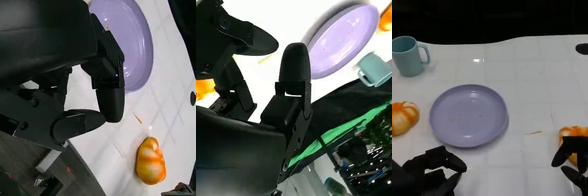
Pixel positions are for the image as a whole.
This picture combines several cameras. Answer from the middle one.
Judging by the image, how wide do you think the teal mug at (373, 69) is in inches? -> 4.6
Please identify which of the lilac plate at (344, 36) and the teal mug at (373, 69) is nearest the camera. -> lilac plate
